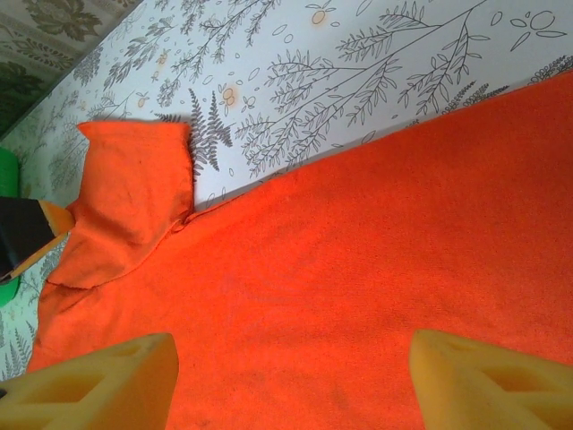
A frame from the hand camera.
In a straight line, how far is the orange-red cloth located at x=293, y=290 from the fingertips (inches)? Return JSON. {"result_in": 4.1}
